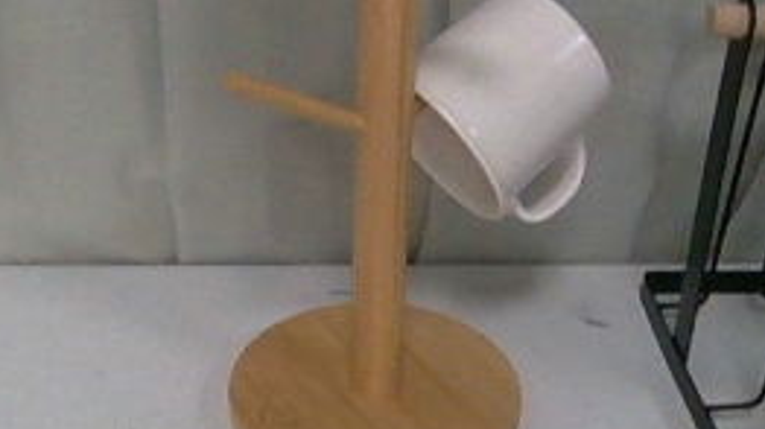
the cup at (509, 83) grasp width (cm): 8.4
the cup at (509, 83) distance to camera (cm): 43.7
